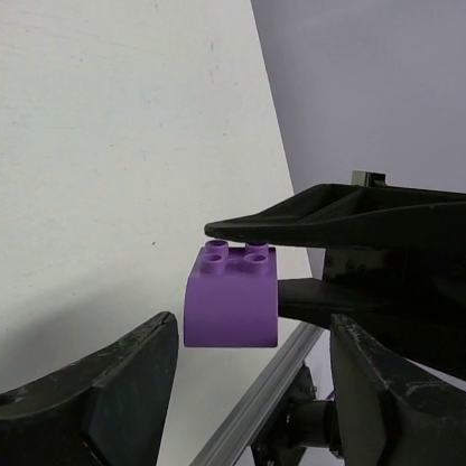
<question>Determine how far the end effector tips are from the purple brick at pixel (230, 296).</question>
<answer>0.5 inches</answer>
